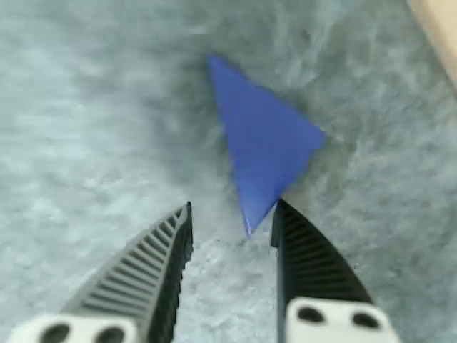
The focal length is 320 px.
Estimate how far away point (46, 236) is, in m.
0.14
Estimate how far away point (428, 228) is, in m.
0.14
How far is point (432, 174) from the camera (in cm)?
12.7
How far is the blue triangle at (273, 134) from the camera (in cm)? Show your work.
Physical size ≈ 3.3 cm
Endpoints: (227, 146), (314, 125)
Apparent size = √((314 - 227)² + (146 - 125)²) = 89 px
Depth = focal length × physical size / apparent size = 320 × 3.3 / 89 = 11.9 cm
